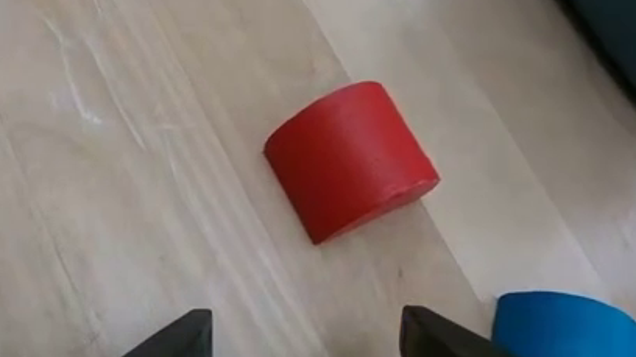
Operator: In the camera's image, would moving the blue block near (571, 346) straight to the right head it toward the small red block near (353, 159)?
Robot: no
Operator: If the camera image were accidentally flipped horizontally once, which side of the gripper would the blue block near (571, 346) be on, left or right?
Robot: left
